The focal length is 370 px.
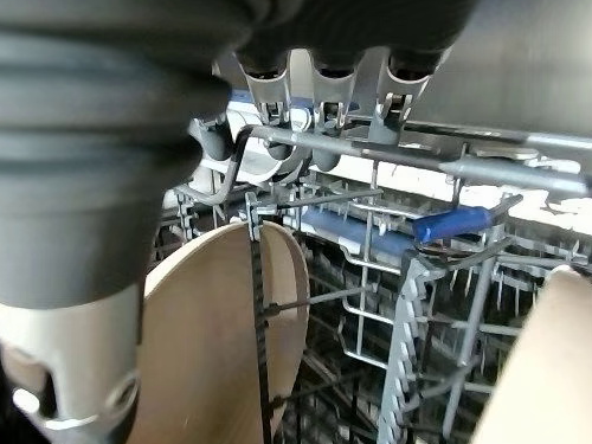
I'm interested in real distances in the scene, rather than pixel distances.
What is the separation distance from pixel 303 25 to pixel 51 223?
5.4 centimetres

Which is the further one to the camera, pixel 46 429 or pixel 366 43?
pixel 366 43

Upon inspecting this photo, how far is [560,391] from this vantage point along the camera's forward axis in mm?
69

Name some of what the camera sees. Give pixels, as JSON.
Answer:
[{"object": "top wire", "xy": [512, 173]}]

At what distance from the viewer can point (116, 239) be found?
0.048 metres

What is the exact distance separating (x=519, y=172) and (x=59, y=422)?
112 mm

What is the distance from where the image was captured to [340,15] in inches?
2.80

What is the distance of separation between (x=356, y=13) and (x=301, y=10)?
12 mm

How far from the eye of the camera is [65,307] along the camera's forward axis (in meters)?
0.051

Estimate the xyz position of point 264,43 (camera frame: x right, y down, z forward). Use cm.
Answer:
(-0.6, -3.5, 7.9)

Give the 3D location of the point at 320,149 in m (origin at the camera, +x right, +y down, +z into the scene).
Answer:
(0.009, -0.027, 0.144)

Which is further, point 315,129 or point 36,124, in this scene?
point 315,129

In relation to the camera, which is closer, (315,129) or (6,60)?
(6,60)

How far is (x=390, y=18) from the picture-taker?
74 millimetres

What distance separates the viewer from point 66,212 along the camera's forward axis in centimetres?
4.3

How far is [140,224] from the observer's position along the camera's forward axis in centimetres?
5.0

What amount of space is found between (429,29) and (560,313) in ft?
0.207

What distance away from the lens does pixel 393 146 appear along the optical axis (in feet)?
0.448
